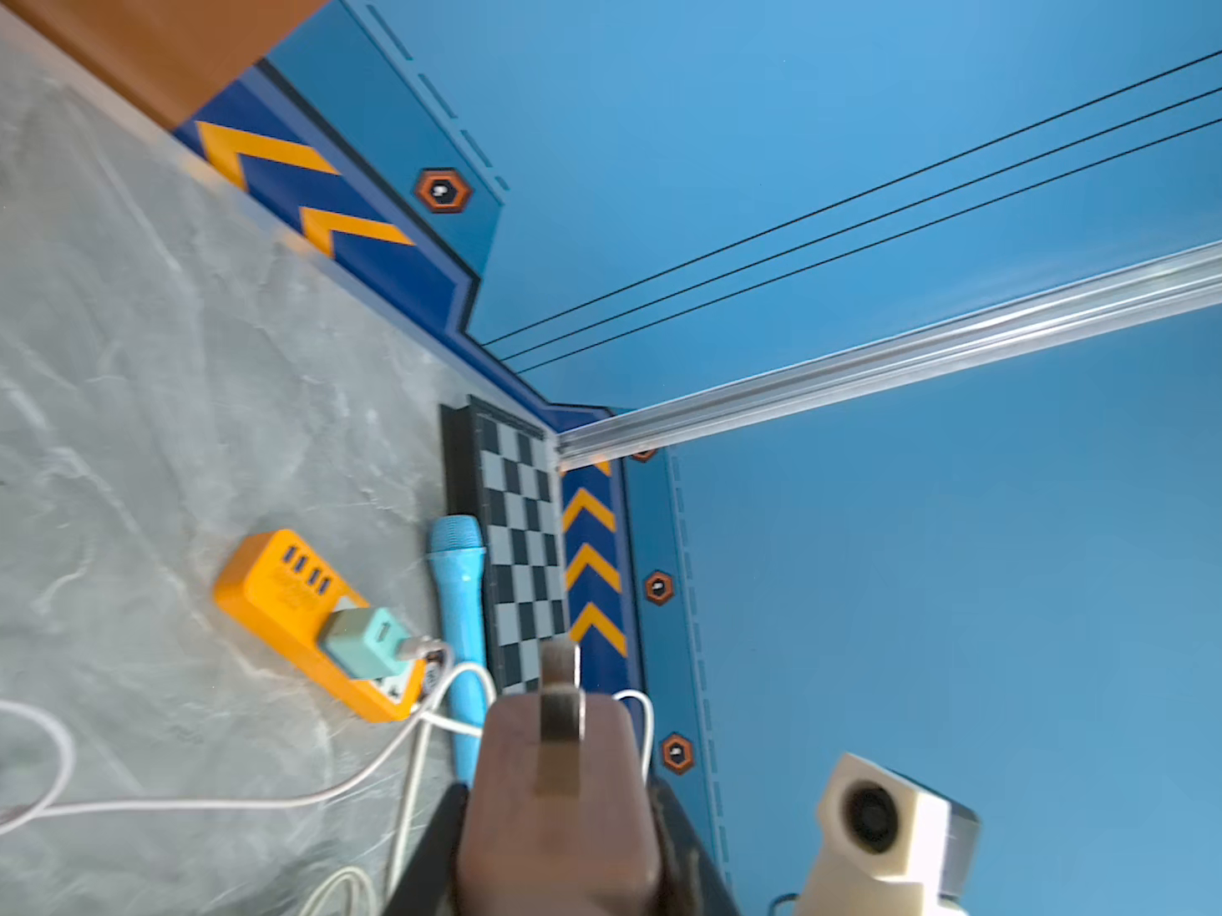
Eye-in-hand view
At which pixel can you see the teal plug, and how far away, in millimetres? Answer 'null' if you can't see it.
367,640, 336 mm
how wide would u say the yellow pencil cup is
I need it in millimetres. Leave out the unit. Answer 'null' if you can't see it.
null
